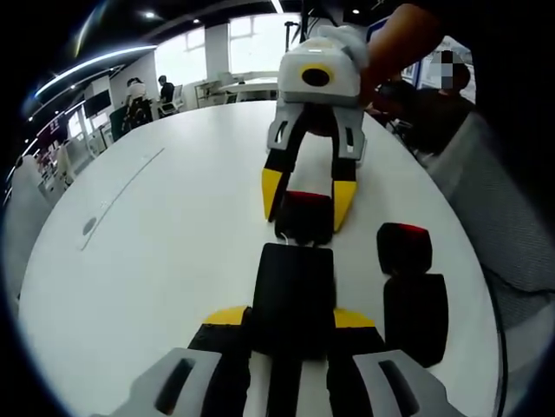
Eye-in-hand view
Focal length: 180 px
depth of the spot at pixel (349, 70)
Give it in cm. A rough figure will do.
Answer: Looks like 11 centimetres.
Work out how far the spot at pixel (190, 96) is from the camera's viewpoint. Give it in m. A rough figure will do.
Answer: Roughly 3.21 metres from the viewpoint.
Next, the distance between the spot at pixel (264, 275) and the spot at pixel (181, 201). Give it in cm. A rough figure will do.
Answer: About 17 centimetres, straight-line.
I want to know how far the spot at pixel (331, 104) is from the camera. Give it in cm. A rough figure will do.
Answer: Maybe 16 centimetres.
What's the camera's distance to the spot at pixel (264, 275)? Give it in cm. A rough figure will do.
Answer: It's about 11 centimetres away.
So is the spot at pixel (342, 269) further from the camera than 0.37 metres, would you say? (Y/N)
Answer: N
